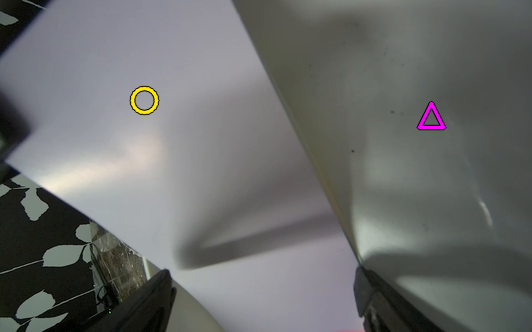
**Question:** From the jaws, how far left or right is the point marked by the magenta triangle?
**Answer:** Right 6.6 cm.

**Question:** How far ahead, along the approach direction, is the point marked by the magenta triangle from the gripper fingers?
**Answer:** About 1.3 cm.

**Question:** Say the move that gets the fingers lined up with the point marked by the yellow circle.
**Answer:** Left 4.2 cm; up 7.9 cm.

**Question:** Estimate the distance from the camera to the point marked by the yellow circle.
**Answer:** About 6.5 cm.

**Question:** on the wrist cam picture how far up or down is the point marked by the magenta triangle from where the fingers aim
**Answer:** Up 7.3 cm.

